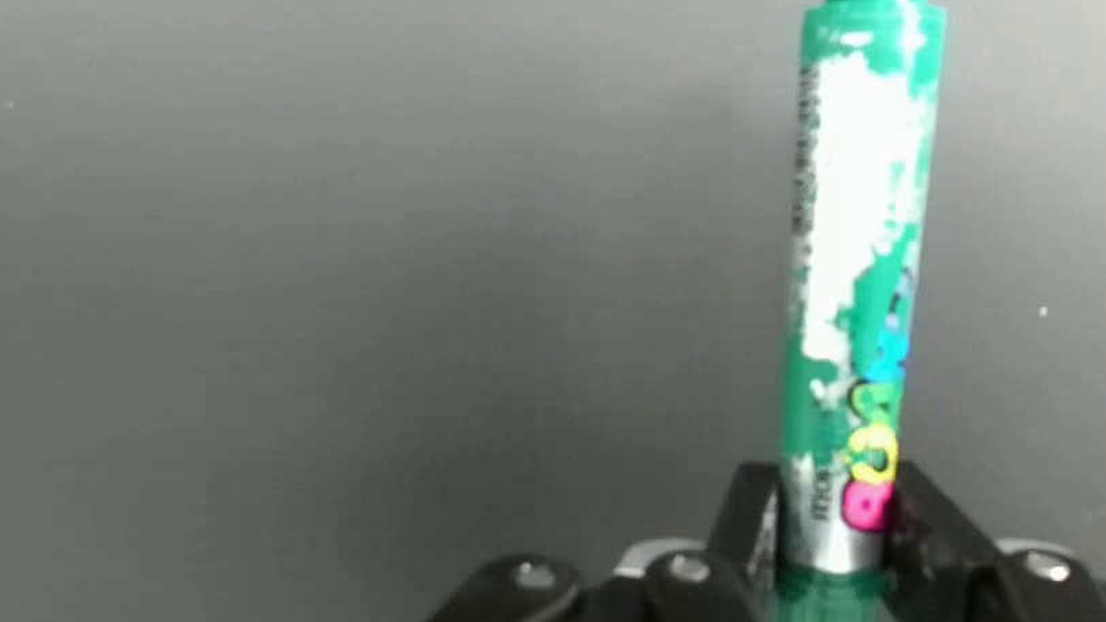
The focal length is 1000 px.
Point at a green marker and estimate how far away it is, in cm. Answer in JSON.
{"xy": [856, 228], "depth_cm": 13.9}
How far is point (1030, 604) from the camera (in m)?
0.115
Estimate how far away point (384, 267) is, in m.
0.202
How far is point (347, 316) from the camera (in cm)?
20.4
